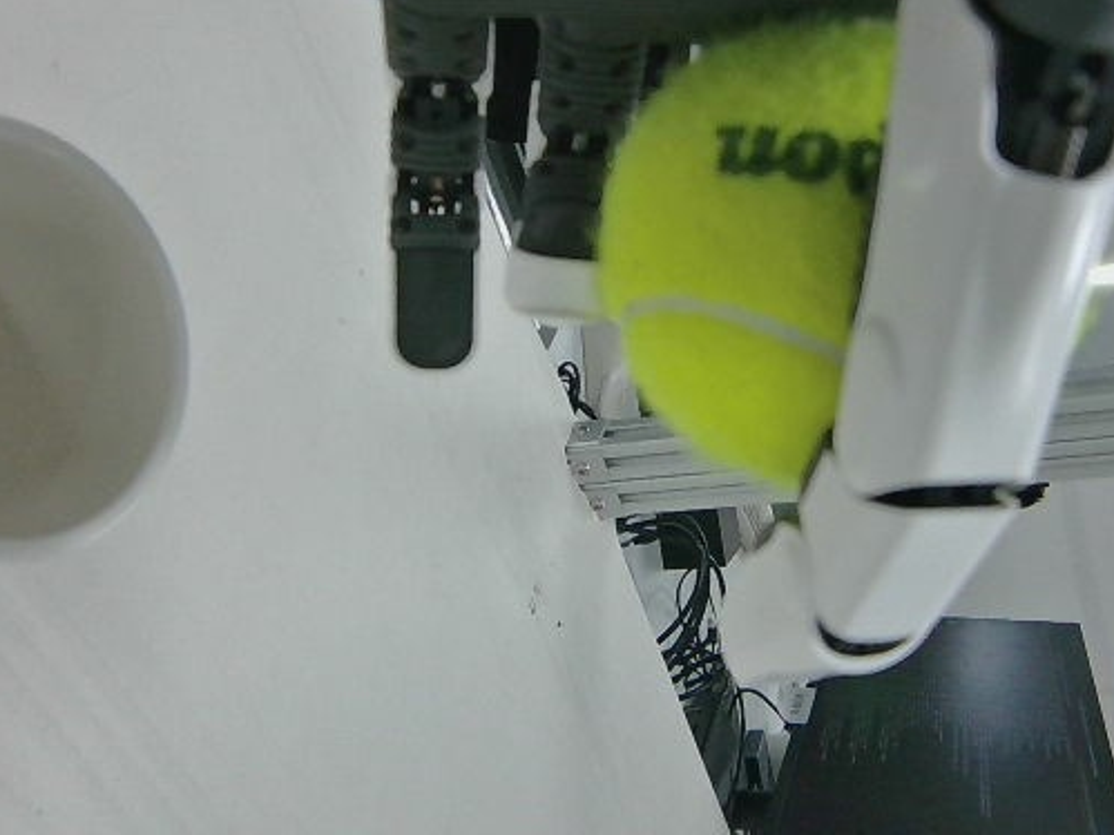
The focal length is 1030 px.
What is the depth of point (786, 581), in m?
0.112
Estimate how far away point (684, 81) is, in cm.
10.7
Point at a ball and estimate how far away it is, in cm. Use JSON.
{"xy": [755, 266], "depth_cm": 10.1}
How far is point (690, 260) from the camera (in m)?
0.104
